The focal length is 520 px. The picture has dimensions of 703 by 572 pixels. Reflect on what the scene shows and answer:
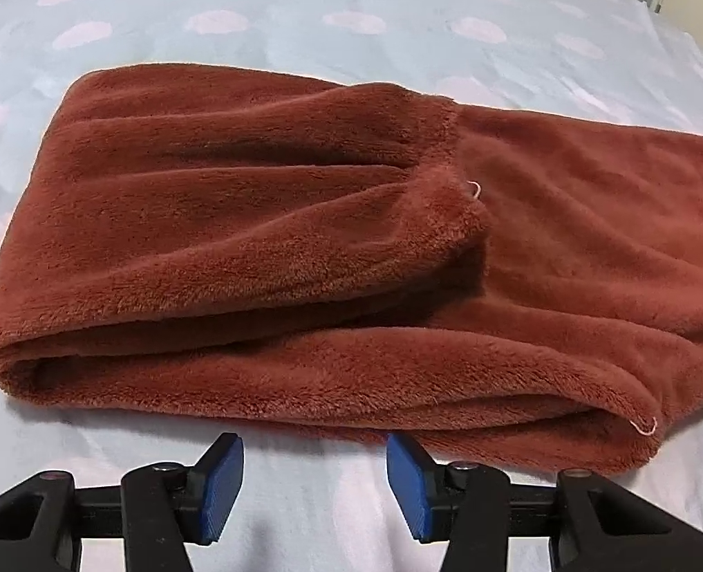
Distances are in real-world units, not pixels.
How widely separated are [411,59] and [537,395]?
0.362 meters

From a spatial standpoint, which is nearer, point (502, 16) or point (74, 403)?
point (74, 403)

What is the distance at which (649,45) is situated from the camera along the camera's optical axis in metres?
0.666

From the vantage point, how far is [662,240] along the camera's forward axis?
0.987 feet

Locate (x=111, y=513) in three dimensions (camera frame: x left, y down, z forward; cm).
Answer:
(4.5, 4.3, 8.2)

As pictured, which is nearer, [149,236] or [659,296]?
[149,236]

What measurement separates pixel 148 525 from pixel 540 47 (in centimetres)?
62.7

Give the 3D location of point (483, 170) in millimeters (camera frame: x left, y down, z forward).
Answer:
(-85, -74, 314)

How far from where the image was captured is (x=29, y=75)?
1.264 feet

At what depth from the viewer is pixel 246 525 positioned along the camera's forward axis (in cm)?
18.3

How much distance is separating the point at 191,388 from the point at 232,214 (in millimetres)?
78

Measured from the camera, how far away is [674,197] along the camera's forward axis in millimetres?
329

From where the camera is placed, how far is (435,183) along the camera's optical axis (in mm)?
236

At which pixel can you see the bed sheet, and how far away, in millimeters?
(247, 12), 497 millimeters

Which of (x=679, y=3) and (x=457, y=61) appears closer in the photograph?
(x=457, y=61)

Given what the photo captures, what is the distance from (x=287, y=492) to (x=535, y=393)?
10.8 cm

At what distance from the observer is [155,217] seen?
208 mm

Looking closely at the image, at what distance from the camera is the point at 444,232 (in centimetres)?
21.4
